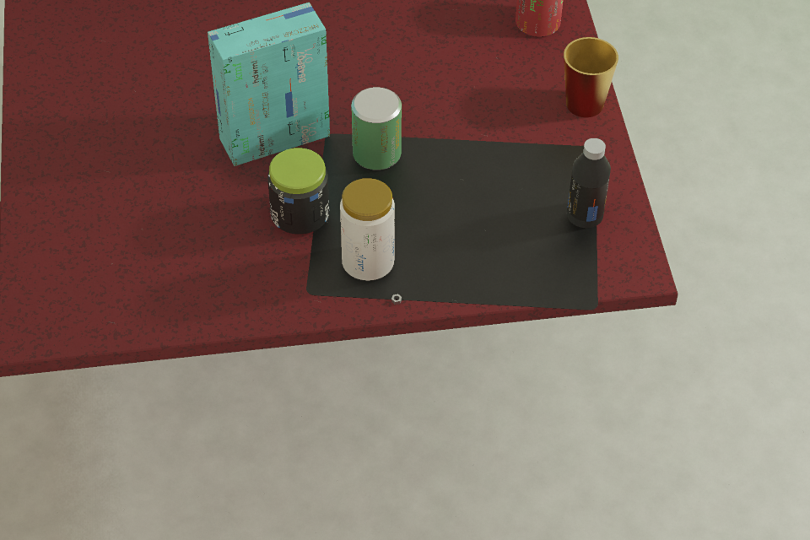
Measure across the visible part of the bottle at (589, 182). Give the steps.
Actual size ≈ 5.3 cm
Opposite edges: (571, 180), (608, 185)
Apparent size = √((608 - 571)² + (185 - 180)²) = 37 px
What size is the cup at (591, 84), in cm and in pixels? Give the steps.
Actual size ≈ 12.2 cm
Opposite edges: (591, 37), (591, 116)
Apparent size = 116 - 37 = 79 px
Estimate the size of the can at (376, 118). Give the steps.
Actual size ≈ 12.5 cm
Opposite edges: (376, 88), (376, 170)
Apparent size = 170 - 88 = 82 px
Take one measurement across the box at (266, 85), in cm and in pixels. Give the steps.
Actual size ≈ 17.1 cm
Opposite edges: (215, 100), (326, 68)
Apparent size = √((326 - 215)² + (100 - 68)²) = 116 px
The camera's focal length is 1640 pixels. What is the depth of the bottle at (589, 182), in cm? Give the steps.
Depth = focal length · actual size / apparent size = 1640 · 5.3 / 37 = 234.9 cm
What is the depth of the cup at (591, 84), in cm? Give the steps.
Depth = focal length · actual size / apparent size = 1640 · 12.2 / 79 = 253.3 cm
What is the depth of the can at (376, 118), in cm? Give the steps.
Depth = focal length · actual size / apparent size = 1640 · 12.5 / 82 = 250.0 cm
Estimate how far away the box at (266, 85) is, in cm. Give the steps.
Depth = focal length · actual size / apparent size = 1640 · 17.1 / 116 = 241.8 cm
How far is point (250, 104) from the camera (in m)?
2.402
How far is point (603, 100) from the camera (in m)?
2.542
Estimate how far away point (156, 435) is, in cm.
314.7
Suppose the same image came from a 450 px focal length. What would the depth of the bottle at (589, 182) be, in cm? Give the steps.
Depth = focal length · actual size / apparent size = 450 · 5.3 / 37 = 64.5 cm
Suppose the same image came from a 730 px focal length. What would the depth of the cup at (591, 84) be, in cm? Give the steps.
Depth = focal length · actual size / apparent size = 730 · 12.2 / 79 = 112.7 cm
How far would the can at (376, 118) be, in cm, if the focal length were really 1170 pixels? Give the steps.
Depth = focal length · actual size / apparent size = 1170 · 12.5 / 82 = 178.4 cm
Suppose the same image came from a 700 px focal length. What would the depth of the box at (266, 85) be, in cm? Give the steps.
Depth = focal length · actual size / apparent size = 700 · 17.1 / 116 = 103.2 cm
